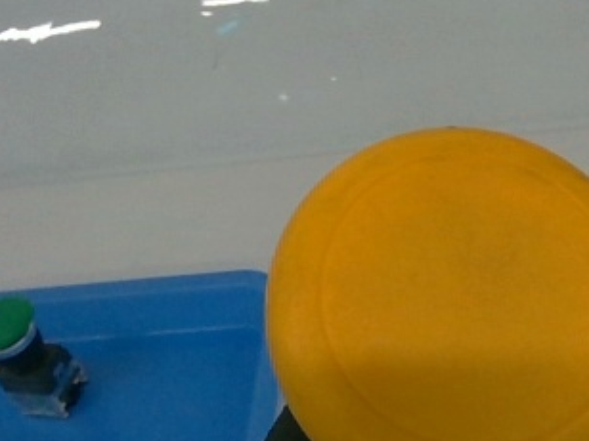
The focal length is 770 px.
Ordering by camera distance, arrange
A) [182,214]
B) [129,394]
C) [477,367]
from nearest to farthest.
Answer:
[477,367], [129,394], [182,214]

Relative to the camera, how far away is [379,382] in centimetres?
6.7

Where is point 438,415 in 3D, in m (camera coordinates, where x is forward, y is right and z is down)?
(0.066, 0.013, 0.017)

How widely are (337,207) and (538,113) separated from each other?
55.9 centimetres

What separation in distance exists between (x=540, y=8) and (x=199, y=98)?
285 millimetres

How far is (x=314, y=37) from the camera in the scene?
0.610m

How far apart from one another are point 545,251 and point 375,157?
1.9 cm

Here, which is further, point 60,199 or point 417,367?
point 60,199

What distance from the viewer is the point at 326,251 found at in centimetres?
7.2

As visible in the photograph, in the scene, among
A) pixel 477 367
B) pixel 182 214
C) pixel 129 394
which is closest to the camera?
pixel 477 367

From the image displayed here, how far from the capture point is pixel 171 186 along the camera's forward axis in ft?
2.099

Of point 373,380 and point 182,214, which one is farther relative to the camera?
point 182,214

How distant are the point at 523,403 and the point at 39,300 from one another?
19.19 inches

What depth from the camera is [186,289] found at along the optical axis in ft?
1.611

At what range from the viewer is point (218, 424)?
44.0cm

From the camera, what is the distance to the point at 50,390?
45.6cm

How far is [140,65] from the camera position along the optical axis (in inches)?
25.52

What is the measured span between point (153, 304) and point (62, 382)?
7.3 centimetres

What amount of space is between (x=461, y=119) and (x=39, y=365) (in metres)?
0.362

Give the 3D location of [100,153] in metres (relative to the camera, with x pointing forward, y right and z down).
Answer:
(0.684, -0.170, -0.059)

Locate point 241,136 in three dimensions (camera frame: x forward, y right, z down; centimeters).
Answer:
(65.2, -4.4, -7.2)

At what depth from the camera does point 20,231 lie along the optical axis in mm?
638
